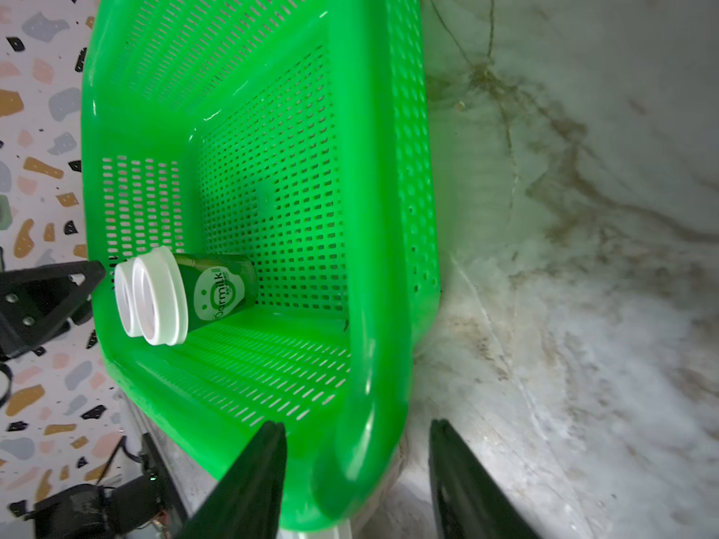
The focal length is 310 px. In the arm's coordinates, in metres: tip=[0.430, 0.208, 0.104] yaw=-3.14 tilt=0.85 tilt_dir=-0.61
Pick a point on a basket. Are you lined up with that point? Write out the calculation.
Basket: at (256, 130)
Spot straight below the gripper: (358, 436)
Gap right in the image ≈ -0.184 m
Gap up in the image ≈ 0.147 m
Image right, in the arm's axes = (cos(yaw), sin(yaw)) = (cos(-3.14), sin(-3.14)) = (-1.000, -0.002)
Image up, in the arm's axes = (-sin(yaw), cos(yaw)) = (0.002, -1.000)
Move = gap right · image right + gap up · image up = -0.184 · (-1.000, -0.002) + 0.147 · (0.002, -1.000) = (0.184, -0.147) m
Goal = tip + move = (0.430, 0.208) + (0.184, -0.147) = (0.614, 0.061) m
Length of the move = √(0.184² + (-0.147)²) = 0.236 m
Lined up (within 0.02 m)? 0.236 ≥ 0.02, so no
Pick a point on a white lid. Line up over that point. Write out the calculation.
White lid: at (160, 297)
Spot straight below the gripper: (358, 436)
Gap right in the image ≈ -0.182 m
Gap up in the image ≈ 0.021 m
Image right, in the arm's axes = (cos(yaw), sin(yaw)) = (cos(-3.14), sin(-3.14)) = (-1.000, -0.002)
Image up, in the arm's axes = (-sin(yaw), cos(yaw)) = (0.002, -1.000)
Move = gap right · image right + gap up · image up = -0.182 · (-1.000, -0.002) + 0.021 · (0.002, -1.000) = (0.182, -0.021) m
Goal = tip + move = (0.430, 0.208) + (0.182, -0.021) = (0.612, 0.187) m
Length of the move = √(0.182² + (-0.021)²) = 0.183 m
Lined up before the move (within 0.02 m)? 0.183 ≥ 0.02, so no
